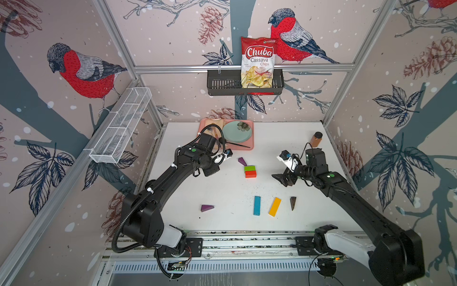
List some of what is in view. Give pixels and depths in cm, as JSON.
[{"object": "red rectangular block", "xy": [252, 174], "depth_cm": 93.9}, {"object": "purple triangle block upright", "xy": [240, 160], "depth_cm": 100.7}, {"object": "green rectangular block", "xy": [246, 168], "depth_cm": 98.3}, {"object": "purple triangle block flat", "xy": [204, 208], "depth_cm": 83.6}, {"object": "mint green flower plate", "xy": [237, 131], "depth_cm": 116.5}, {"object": "dark brown triangle block", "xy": [293, 199], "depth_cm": 85.9}]
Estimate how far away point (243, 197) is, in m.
0.892
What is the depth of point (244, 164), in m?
0.999
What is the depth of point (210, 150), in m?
0.681
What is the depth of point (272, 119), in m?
1.257
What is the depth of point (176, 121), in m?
1.267
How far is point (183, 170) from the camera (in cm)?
52.4
